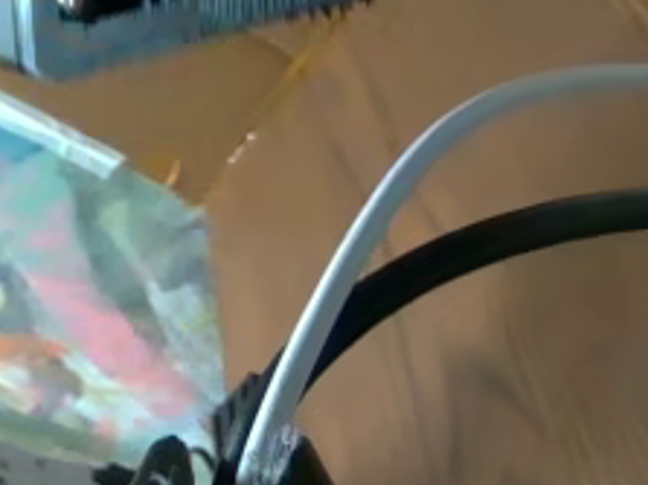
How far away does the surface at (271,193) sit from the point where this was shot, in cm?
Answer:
about 95 cm
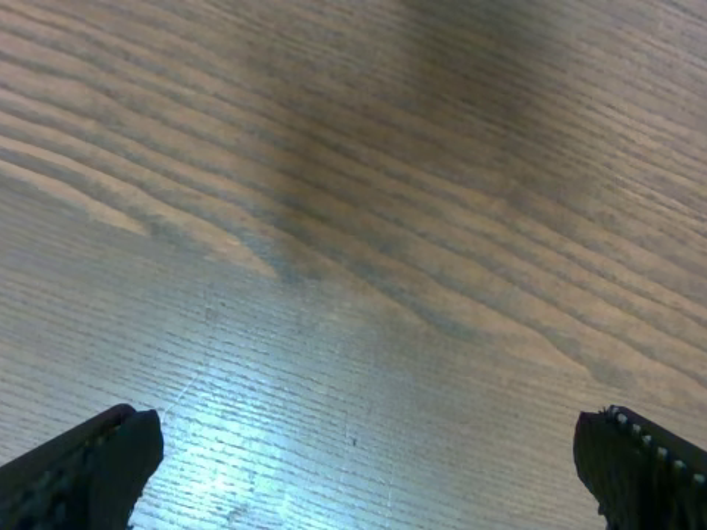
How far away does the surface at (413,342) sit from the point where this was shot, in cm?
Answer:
about 23 cm
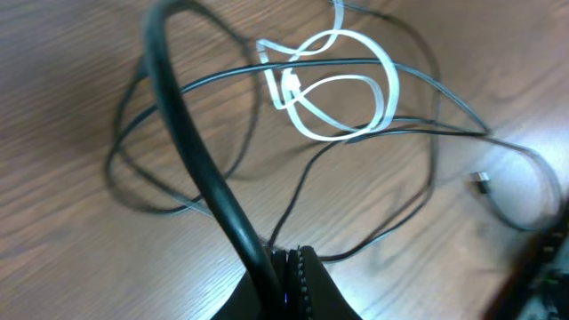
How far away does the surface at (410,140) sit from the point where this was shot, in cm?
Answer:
about 37 cm
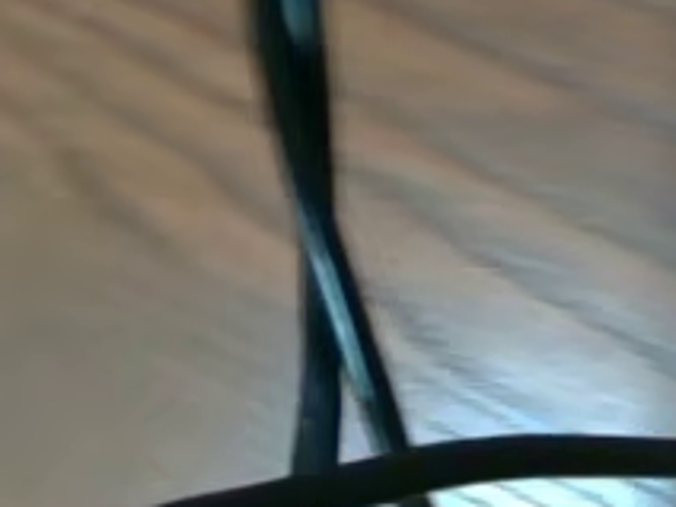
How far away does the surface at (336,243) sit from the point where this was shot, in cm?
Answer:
about 20 cm
